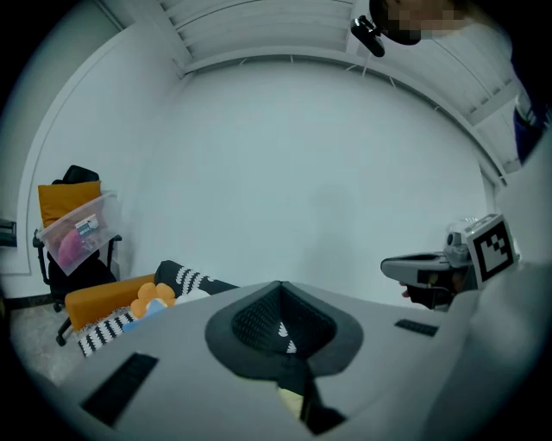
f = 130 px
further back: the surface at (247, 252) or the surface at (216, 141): the surface at (216, 141)
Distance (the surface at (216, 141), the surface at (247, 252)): 79.2 centimetres
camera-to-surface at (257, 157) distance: 74.7 centimetres
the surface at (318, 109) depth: 74.6 centimetres
